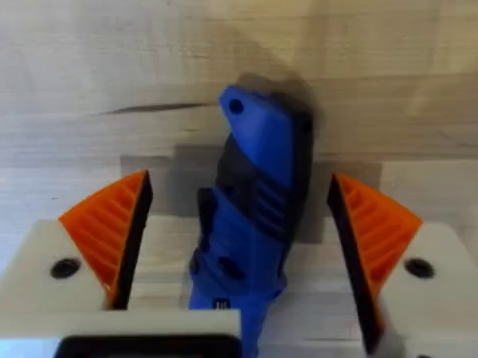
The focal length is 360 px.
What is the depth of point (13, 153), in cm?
21.6
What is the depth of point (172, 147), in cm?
20.8
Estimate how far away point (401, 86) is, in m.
0.19
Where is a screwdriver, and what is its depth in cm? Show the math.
Position in the image: (253, 199)
Edge pixels: (197, 200), (299, 223)
Size in the image = sqrt((299 - 197)^2 + (223 - 200)^2) = 105 px
Actual size ≈ 5.4 cm
Depth = focal length * actual size / size in the image = 360 * 5.4 / 105 = 18.5 cm
